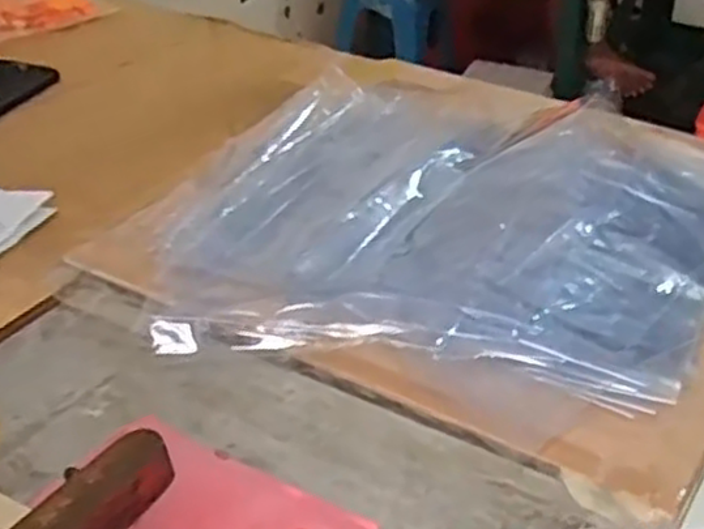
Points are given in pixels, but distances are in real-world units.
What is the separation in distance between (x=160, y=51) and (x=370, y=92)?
29.9 cm

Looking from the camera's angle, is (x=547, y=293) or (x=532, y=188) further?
(x=532, y=188)

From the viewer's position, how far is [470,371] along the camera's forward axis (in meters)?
0.548

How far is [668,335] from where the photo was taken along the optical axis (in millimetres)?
547

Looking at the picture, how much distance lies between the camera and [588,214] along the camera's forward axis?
2.160 feet

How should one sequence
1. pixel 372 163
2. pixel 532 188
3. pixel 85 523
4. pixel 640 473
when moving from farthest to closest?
pixel 372 163 > pixel 532 188 > pixel 640 473 > pixel 85 523

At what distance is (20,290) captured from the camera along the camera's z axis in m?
0.652

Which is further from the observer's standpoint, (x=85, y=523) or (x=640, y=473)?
(x=640, y=473)

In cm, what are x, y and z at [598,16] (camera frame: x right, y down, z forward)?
(68.7, -68.4, 241.4)

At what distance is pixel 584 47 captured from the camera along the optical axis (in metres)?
2.588

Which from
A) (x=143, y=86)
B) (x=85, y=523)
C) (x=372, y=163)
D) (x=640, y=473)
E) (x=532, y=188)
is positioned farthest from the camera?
(x=143, y=86)

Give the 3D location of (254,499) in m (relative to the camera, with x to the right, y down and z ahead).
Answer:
(-0.053, 0.129, 0.478)

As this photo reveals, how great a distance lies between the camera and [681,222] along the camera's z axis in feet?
2.168

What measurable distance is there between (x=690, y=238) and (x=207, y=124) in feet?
1.569

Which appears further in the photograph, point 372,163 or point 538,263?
point 372,163

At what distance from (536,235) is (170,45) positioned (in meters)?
0.586

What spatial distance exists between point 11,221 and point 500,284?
390mm

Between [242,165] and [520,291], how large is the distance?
291 millimetres

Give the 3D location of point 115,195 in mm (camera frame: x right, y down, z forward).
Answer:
(-196, -56, 769)

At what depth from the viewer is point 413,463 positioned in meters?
0.494

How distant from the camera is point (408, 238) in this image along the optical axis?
65.0 cm

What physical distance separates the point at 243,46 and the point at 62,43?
20.0 centimetres

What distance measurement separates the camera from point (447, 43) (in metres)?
2.769
